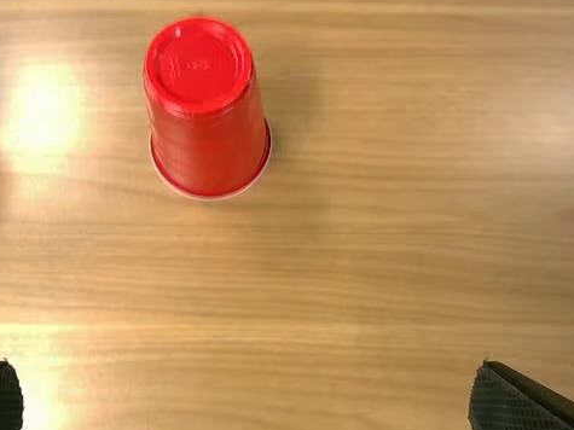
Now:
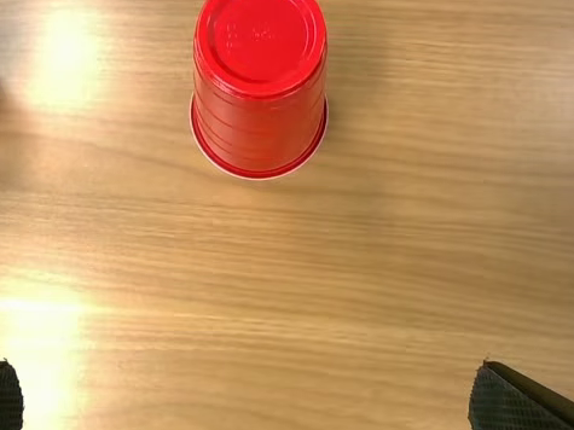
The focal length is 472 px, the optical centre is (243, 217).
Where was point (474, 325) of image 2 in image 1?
[417, 317]
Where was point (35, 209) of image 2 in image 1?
[10, 239]
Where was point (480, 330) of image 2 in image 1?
[423, 321]
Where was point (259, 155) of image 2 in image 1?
[210, 174]
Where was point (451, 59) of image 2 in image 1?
[375, 88]
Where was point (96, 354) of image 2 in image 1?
[69, 370]
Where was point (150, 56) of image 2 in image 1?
[112, 99]
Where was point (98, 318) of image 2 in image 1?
[71, 335]
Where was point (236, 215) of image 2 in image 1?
[195, 232]
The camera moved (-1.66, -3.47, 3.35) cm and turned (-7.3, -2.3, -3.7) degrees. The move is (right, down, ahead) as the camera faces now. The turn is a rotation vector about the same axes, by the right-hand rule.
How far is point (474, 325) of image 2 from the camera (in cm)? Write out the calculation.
In image 1: (417, 317)
Lens distortion: small
Corrected for the turn = (417, 317) rotated by (7.3, 2.3, 3.7) degrees = (430, 268)
Parallax in y = 268 - 325 = -57 px
Pixels from centre = 268 - 217 = 51 px
Depth = (focal length × move down - pixels from centre × move ahead) / parallax = (472 × (-3.47) - 51 × 3.35) / (-57) = (-1637.84 - 170.85) / (-57) = -1808.69 / (-57) = 31.7 cm
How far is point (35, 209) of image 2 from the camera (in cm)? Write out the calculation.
In image 1: (10, 239)
Lens distortion: small
Corrected for the turn = (10, 239) rotated by (7.3, 2.3, 3.7) degrees = (33, 165)
Parallax in y = 165 - 209 = -44 px
Pixels from centre = 165 - 217 = -52 px
Depth = (focal length × move down - pixels from centre × move ahead) / parallax = (472 × (-3.47) - (-52) × 3.35) / (-44) = (-1637.84 - (-174.2)) / (-44) = -1463.64 / (-44) = 33.3 cm
